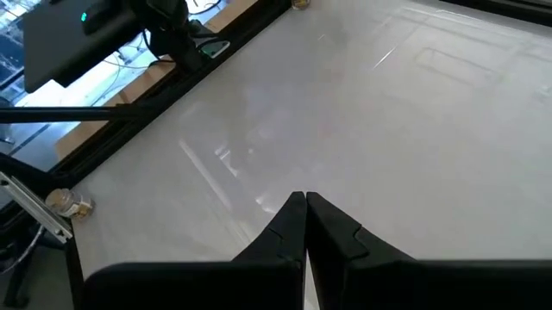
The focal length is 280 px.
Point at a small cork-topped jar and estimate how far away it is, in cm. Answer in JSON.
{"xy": [65, 201], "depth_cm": 45.0}
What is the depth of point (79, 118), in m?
0.479
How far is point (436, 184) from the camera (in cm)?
32.4
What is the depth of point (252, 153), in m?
0.443
